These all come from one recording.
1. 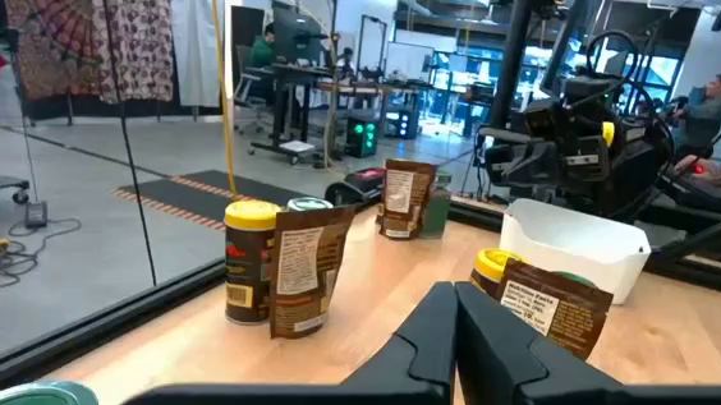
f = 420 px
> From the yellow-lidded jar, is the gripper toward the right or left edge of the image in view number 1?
right
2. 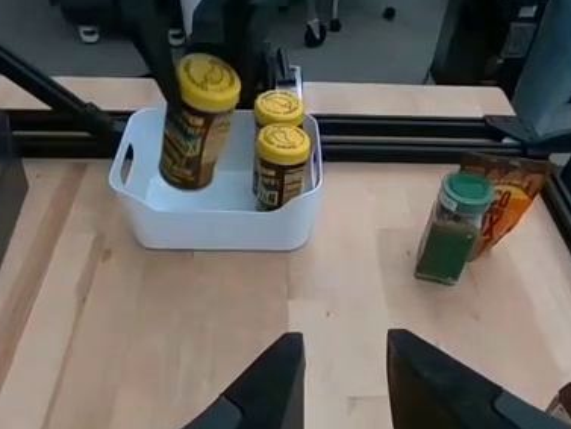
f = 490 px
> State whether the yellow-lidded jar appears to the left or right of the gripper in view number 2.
left
